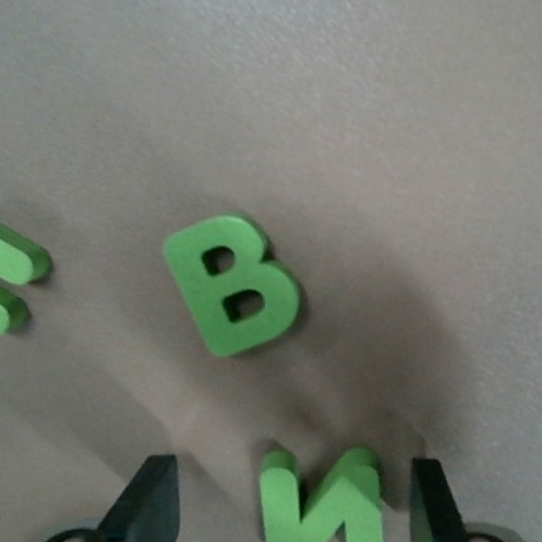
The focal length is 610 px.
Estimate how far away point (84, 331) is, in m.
0.152
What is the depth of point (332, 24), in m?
0.133
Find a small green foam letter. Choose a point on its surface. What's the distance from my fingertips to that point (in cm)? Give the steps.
Where the fingertips would meet: pixel (292, 508), depth ~ 16.4 cm
Small green foam letter: pixel (345, 503), depth ~ 14.9 cm
Ahead = object depth - fingertip depth = 14.9 - 16.4 = -1.5 cm
Right of the fingertips ~ 1.4 cm
Down from the fingertips ~ -0.7 cm
Total distance = sqrt(ahead**2 + right**2 + down**2) = sqrt((-1.5)**2 + 1.4**2 + (-0.7)**2) = 2.2 cm
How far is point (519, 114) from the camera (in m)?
0.136
